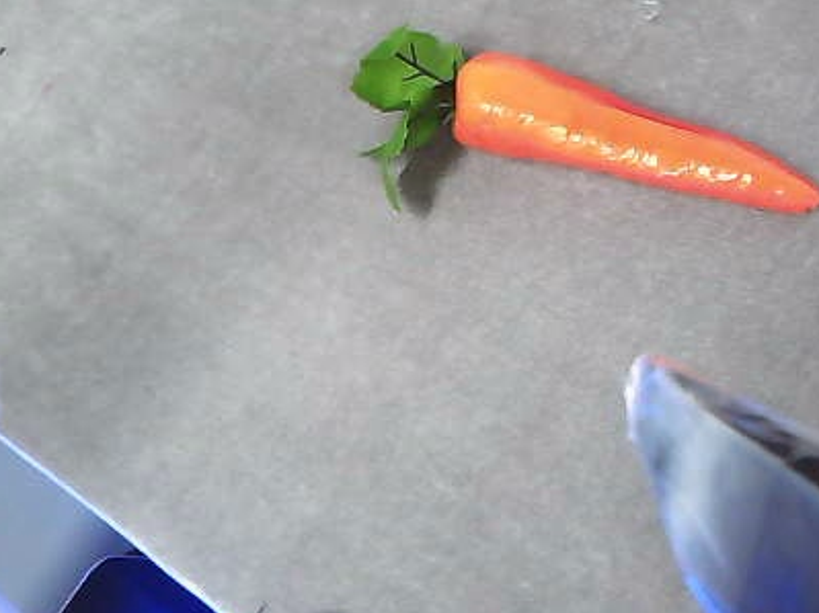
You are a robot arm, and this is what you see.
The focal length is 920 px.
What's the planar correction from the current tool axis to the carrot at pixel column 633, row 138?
Right 0.120 metres, down 0.032 metres

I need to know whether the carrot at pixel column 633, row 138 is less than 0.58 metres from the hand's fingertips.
Yes

